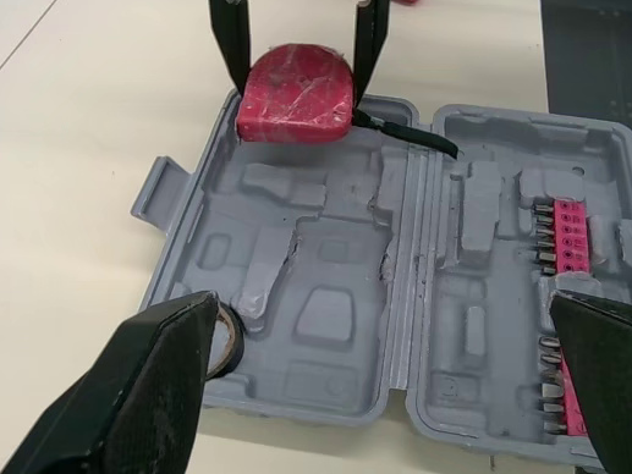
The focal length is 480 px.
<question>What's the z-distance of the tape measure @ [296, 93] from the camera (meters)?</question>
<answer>0.249</answer>
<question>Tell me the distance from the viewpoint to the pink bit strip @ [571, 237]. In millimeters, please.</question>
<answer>234</answer>
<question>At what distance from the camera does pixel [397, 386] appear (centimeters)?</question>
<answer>20.2</answer>
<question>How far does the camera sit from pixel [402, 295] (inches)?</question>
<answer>8.9</answer>
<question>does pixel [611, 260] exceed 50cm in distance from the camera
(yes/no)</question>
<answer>No.</answer>
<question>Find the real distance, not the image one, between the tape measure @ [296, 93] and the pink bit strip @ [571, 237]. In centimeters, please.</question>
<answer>15.6</answer>
